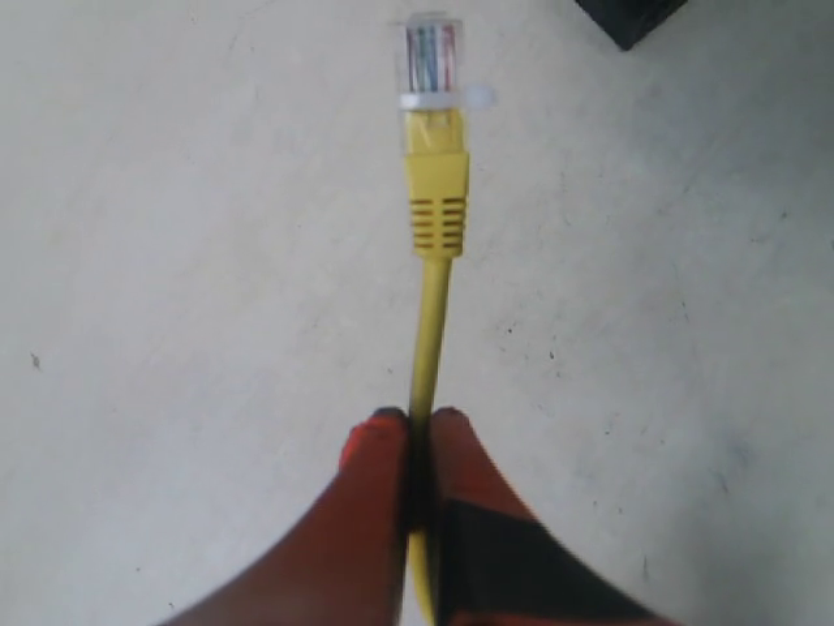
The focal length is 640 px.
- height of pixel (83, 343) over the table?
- 0.0 in
